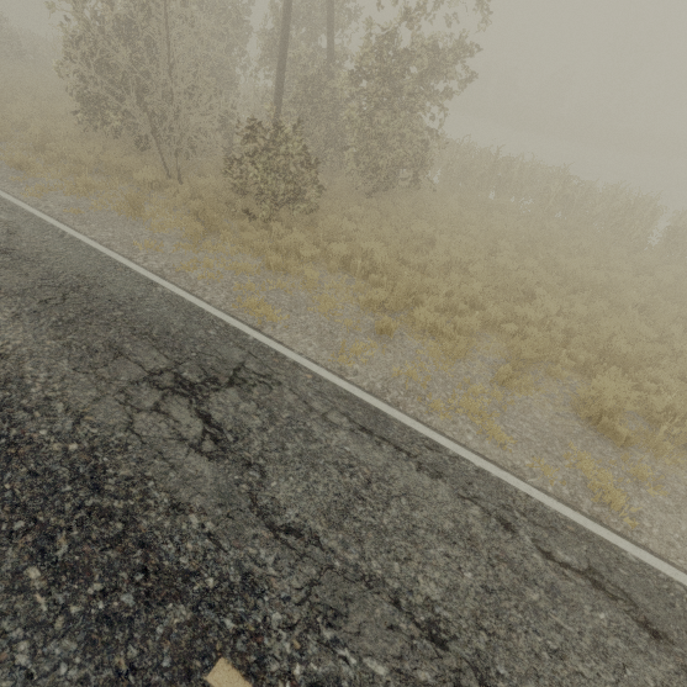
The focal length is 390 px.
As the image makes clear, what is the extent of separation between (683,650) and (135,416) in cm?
636

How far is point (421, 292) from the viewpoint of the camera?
380 inches

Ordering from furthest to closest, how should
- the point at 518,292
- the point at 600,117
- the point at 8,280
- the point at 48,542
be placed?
the point at 600,117 → the point at 518,292 → the point at 8,280 → the point at 48,542

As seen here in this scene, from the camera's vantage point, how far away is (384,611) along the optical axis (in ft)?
12.0

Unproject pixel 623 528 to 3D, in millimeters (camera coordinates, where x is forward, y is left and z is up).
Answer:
(5141, -3561, -2364)

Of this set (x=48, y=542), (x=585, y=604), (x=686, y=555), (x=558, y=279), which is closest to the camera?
(x=48, y=542)

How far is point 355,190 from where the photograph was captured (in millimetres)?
14423

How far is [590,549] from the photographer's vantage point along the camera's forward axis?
184 inches

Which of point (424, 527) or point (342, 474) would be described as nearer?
point (424, 527)

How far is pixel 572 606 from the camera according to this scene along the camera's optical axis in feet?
13.4

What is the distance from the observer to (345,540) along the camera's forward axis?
4126 mm

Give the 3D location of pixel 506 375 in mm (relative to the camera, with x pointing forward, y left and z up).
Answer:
(6964, -2819, -563)

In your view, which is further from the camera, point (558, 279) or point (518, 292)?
point (558, 279)

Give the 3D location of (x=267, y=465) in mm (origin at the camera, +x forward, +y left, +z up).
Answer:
(4666, 919, -1459)

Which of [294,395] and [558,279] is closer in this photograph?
[294,395]

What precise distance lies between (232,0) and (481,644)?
20.3 metres

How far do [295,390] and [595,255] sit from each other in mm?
11024

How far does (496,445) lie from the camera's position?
5900 millimetres

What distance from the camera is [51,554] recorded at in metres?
3.50

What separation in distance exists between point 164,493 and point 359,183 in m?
11.7

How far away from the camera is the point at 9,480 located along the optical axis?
3.95 metres

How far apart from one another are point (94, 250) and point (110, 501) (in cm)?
597
